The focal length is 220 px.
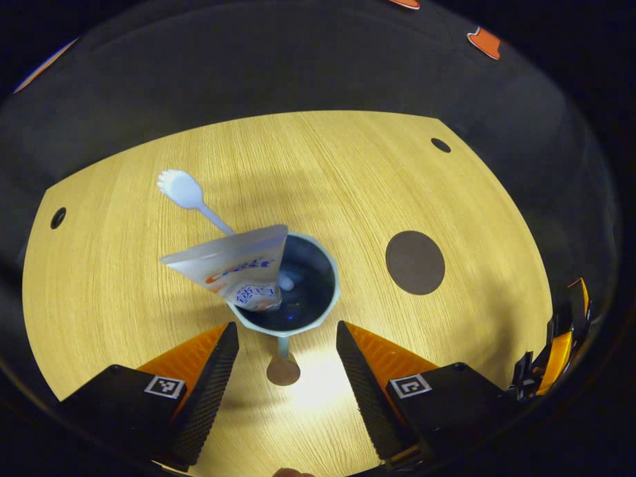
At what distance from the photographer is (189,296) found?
0.773 feet

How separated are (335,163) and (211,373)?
1.233ft

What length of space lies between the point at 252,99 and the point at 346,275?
382 millimetres

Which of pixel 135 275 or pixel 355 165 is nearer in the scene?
pixel 135 275

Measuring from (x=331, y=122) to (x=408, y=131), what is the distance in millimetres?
201

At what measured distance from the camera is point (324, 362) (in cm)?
22.5

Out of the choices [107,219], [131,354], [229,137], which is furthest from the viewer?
[229,137]

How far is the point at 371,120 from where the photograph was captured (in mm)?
448

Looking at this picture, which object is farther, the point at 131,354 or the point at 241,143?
the point at 241,143

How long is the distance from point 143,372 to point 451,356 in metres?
0.365

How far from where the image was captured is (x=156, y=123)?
278 mm

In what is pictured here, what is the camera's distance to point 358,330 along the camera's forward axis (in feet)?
0.448

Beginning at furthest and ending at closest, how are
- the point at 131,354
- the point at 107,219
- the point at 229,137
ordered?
the point at 229,137 > the point at 107,219 > the point at 131,354

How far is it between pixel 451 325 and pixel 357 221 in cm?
23.4

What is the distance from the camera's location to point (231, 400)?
184 millimetres

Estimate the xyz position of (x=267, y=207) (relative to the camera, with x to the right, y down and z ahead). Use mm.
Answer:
(-73, -52, 310)

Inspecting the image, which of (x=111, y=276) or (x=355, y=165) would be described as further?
(x=355, y=165)

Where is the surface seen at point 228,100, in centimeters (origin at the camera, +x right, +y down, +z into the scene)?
(-15.0, -28.9, 30.2)

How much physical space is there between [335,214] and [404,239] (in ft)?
0.371

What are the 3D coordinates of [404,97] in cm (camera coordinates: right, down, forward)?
(22.1, -37.4, 39.2)

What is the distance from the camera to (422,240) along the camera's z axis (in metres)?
0.321

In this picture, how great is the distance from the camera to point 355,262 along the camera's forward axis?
11.35 inches

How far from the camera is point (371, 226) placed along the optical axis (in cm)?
31.9
